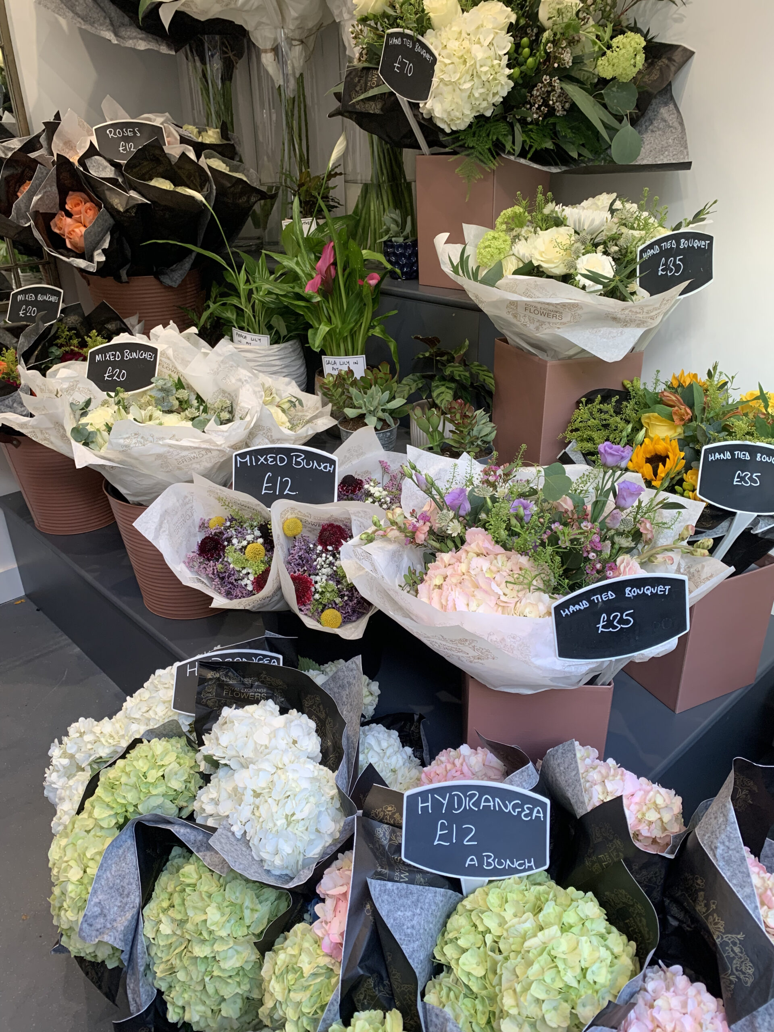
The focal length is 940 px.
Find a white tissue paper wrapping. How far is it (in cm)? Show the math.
Pixel: (493, 633)
Opposite edges: (351, 580), (707, 592)
Size in pixels = sqrt((707 - 351)^2 + (592 - 580)^2) = 356 px
Real size ≈ 42.2 cm
Distance from the camera = focal length * real size / size in pixels = 940 * 42.2 / 356 = 111.4 cm
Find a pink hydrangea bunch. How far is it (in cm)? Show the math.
Pixel: (484, 580)
Opposite edges: (426, 572), (552, 596)
Size in pixels = sqrt((552 - 426)^2 + (596 - 572)^2) = 128 px
Real size ≈ 15.1 cm
Distance from the camera = focal length * real size / size in pixels = 940 * 15.1 / 128 = 110.9 cm
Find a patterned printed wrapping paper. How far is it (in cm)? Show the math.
Pixel: (559, 312)
Opposite edges: (444, 271), (650, 338)
Size in pixels = sqrt((650 - 444)^2 + (338 - 271)^2) = 217 px
Real size ≈ 34.1 cm
Distance from the camera = focal length * real size / size in pixels = 940 * 34.1 / 217 = 147.7 cm
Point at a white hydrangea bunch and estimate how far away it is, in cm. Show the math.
Pixel: (271, 785)
Opposite edges: (229, 707), (306, 862)
Size in pixels = sqrt((306 - 229)^2 + (862 - 707)^2) = 173 px
Real size ≈ 19.9 cm
Distance from the camera = focal length * real size / size in pixels = 940 * 19.9 / 173 = 108.1 cm
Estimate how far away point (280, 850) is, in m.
1.050
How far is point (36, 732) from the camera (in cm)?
193.3
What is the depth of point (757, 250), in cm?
165.2
